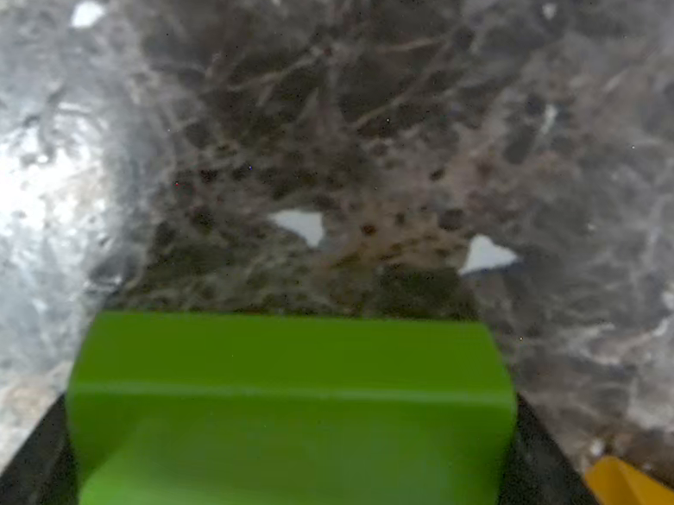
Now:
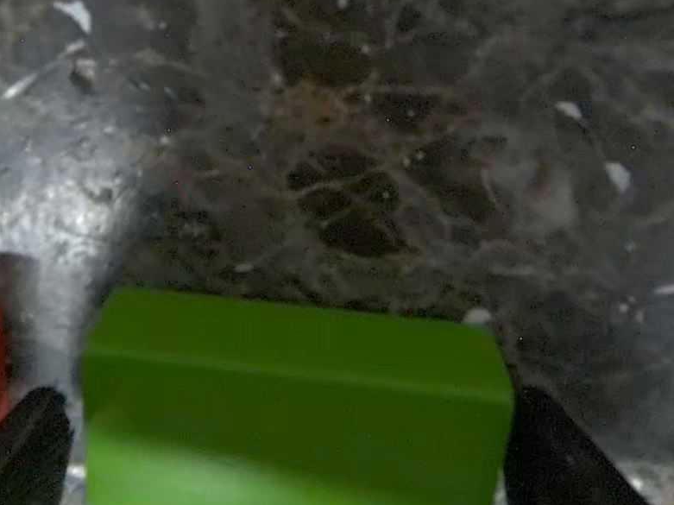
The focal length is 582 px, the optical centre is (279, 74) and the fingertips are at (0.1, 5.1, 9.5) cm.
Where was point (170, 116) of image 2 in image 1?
out of view
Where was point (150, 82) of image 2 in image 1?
out of view
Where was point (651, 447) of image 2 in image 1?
[324, 169]
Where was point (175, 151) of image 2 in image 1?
out of view
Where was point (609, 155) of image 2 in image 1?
out of view
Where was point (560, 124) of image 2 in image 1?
out of view
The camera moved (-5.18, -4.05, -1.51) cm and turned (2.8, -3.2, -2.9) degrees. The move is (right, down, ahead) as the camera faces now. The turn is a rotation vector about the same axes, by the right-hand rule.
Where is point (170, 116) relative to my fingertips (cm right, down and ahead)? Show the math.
Match in image 1: out of view, so can't triangulate
Depth ≈ 8.7 cm
Right of the camera = (x − centre x) × depth ÷ focal length = (170 − 279) × 8.7 ÷ 582 = -1.6 cm
Down from the camera = (y − centre y) × depth ÷ focal length = (116 − 74) × 8.7 ÷ 582 = 0.6 cm
Offset = (right, down, depth) − fingertips = (-1.6, 0.6, 8.7) − (0.1, 5.1, 9.5) = (-1.7, -4.5, -0.8) cm
If I closed now, would that point be between the fingertips? no
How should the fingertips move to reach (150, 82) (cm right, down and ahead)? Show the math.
Match in image 1: out of view, so can't triangulate
Depth ≈ 8.6 cm
Right of the camera = (x − centre x) × depth ÷ focal length = (150 − 279) × 8.6 ÷ 582 = -1.9 cm
Down from the camera = (y − centre y) × depth ÷ focal length = (82 − 74) × 8.6 ÷ 582 = 0.1 cm
Offset = (right, down, depth) − fingertips = (-1.9, 0.1, 8.6) − (0.1, 5.1, 9.5) = (-2.0, -5.0, -0.9) cm
If I closed now, would that point be between the fingertips? no
